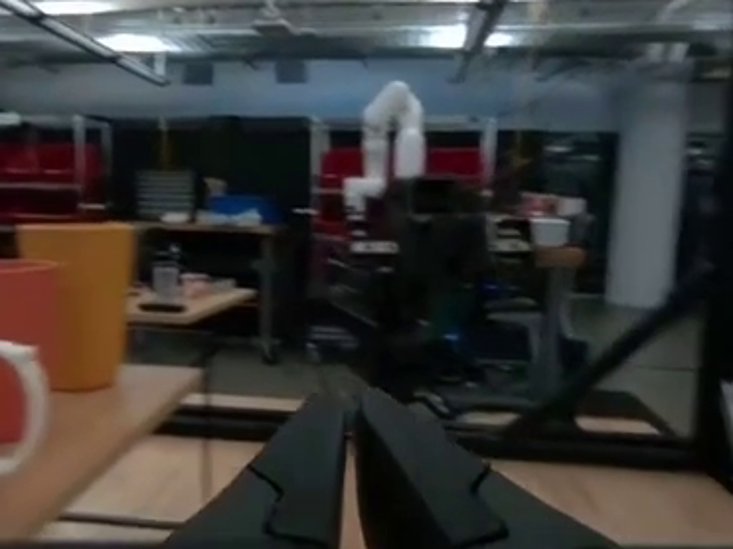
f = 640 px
Operator: What's the depth to the spot at (718, 52) in centimeters? Digits only.
Robot: 491
Operator: What's the depth to the spot at (382, 10) in centimeters? Digits only.
Robot: 450
Operator: What's the depth to the spot at (30, 46) in centimeters? Digits only.
Robot: 452
Operator: What's the depth to the spot at (178, 109) in centimeters? Digits only.
Robot: 472
Operator: What's the depth to the spot at (633, 58) in centimeters? Digits only.
Robot: 491
Operator: What's the depth to the spot at (255, 368) in centimeters? Digits only.
Robot: 405
Operator: the camera and the spot at (423, 372) less than 37 centimetres apart?
Robot: No
